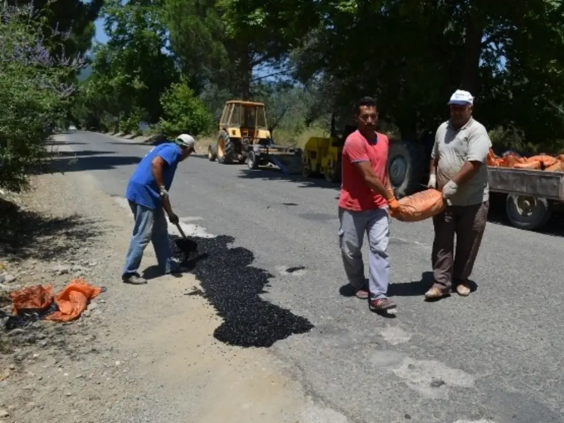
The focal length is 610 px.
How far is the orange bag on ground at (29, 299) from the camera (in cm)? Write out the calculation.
Edges: (10, 301), (54, 295)
Physical size ≈ 38.9 cm
Size in the image = sqrt((54 - 10)^2 + (301 - 295)^2) = 44 px
Depth = focal length * physical size / size in the image = 610 * 38.9 / 44 = 539.3 cm
